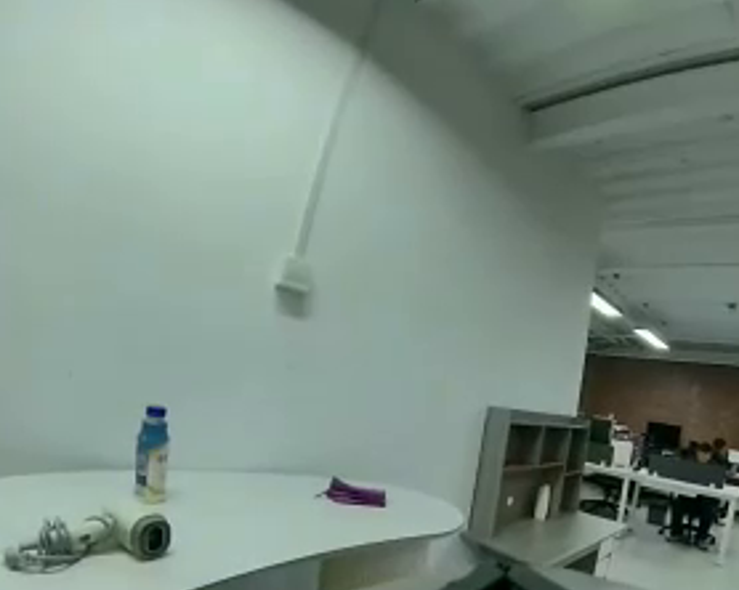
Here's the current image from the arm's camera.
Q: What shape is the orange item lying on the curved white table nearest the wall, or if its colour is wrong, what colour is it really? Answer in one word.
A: Purple
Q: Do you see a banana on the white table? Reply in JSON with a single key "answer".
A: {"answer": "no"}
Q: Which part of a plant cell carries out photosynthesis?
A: The chloroplast
Q: I need to know if the table at x=264, y=519 is closer than 6 ft to the camera.
A: yes
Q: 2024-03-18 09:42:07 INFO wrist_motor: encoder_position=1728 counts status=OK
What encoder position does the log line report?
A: The log line reports an encoder position of 1728 counts.
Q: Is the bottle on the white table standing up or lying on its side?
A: The bottle is standing upright.
